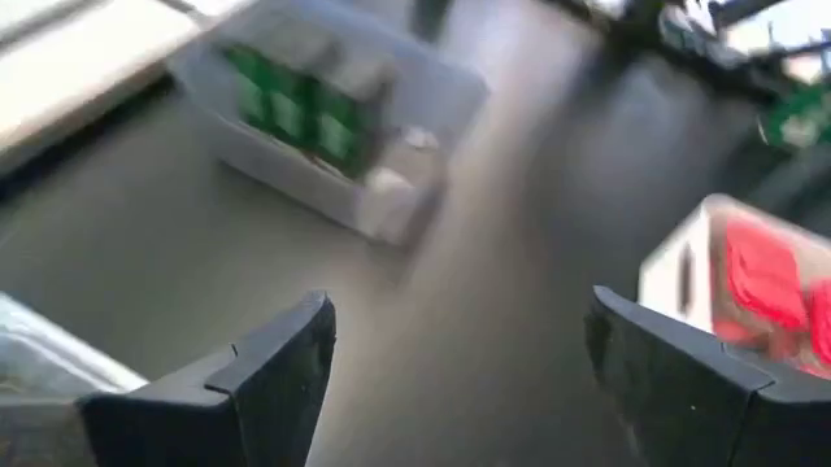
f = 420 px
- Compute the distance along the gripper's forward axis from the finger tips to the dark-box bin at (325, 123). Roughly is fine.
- 22 centimeters
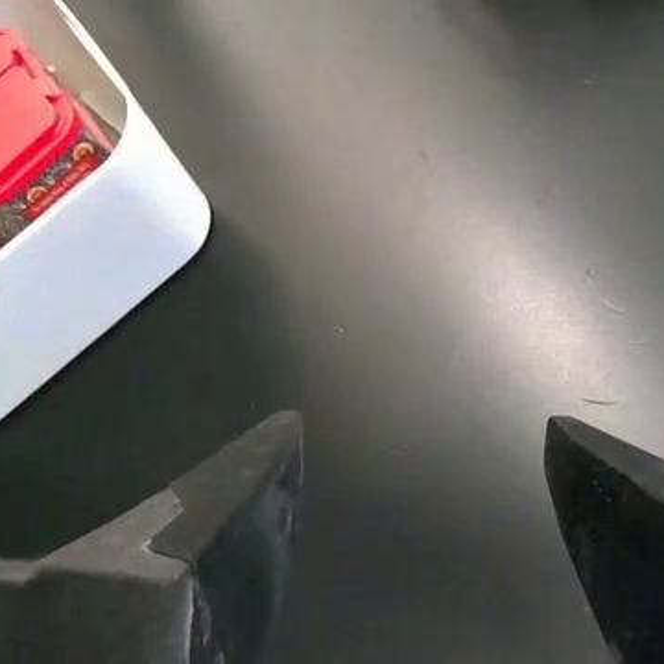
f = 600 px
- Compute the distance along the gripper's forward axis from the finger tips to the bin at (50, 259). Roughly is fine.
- 11 centimeters
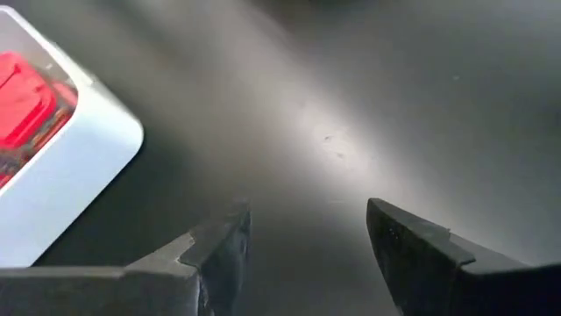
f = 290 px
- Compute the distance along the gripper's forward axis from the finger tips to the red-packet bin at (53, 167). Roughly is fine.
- 9 centimeters
